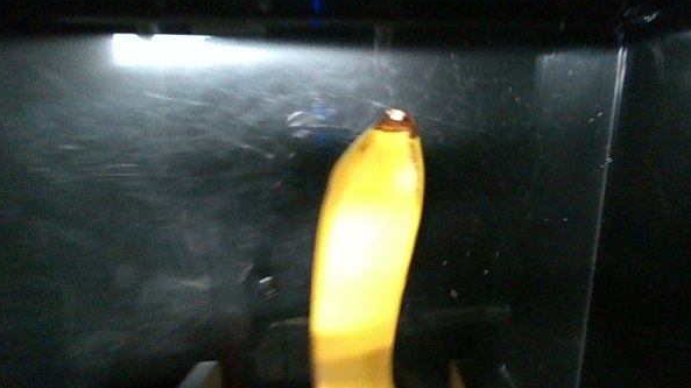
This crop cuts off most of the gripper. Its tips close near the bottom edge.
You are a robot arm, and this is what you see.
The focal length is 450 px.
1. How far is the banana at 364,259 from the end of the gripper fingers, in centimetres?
That's about 4.5 cm.
